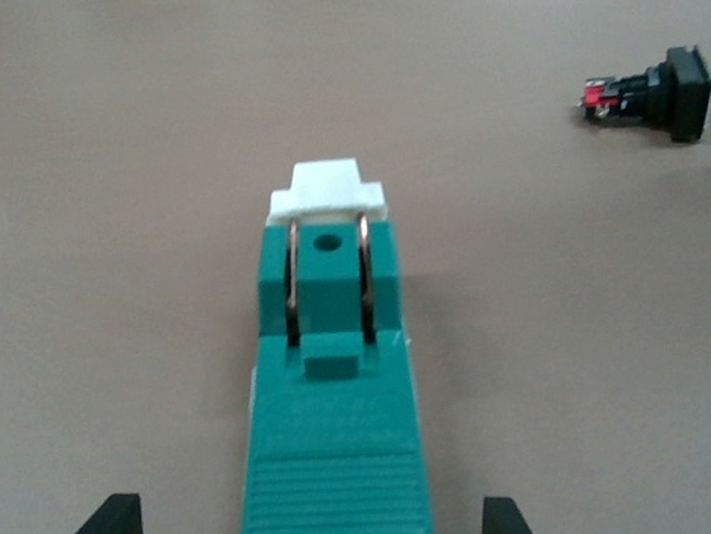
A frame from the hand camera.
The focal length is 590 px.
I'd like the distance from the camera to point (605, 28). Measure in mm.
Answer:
464 millimetres
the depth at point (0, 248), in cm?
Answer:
26.3 centimetres
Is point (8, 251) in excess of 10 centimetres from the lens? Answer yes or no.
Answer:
yes
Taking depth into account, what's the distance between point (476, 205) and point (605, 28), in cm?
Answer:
27.6 centimetres
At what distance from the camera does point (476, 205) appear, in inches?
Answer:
11.0 inches
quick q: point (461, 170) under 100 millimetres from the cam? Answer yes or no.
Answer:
no
